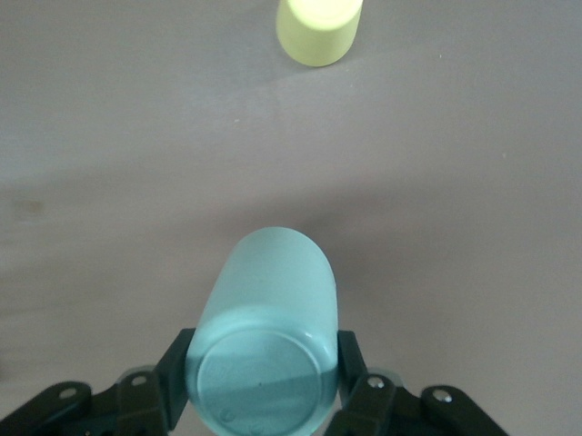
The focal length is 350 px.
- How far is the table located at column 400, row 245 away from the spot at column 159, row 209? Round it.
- 25 centimeters
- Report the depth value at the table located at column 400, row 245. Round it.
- 37 centimeters
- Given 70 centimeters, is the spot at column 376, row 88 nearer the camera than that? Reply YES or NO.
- YES
